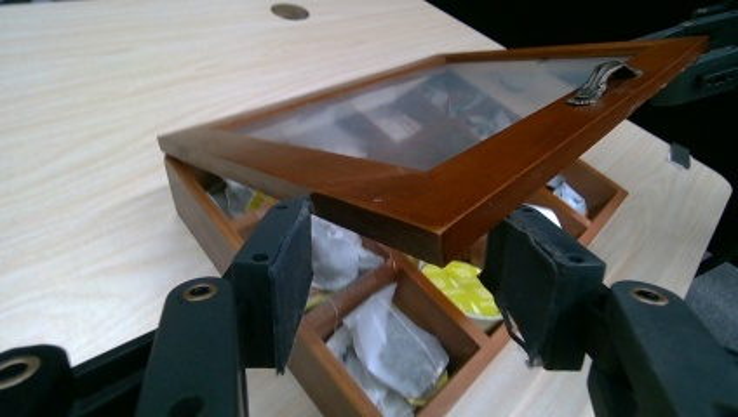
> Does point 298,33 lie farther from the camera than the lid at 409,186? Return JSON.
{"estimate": true}
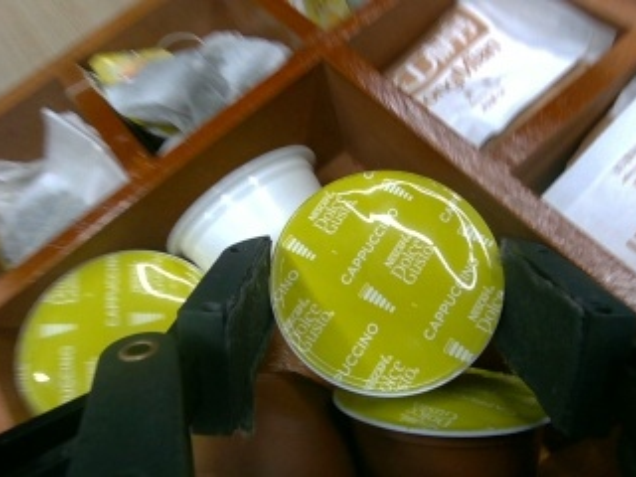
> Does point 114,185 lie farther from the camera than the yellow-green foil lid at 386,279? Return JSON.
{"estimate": true}
